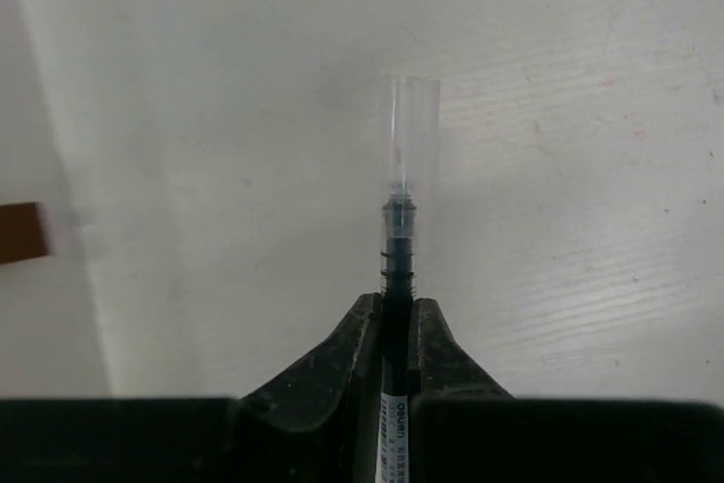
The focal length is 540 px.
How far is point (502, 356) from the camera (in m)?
0.210
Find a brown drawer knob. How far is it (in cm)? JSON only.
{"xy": [13, 232], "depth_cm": 18.5}
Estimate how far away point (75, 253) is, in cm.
21.9
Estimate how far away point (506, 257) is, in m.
0.204
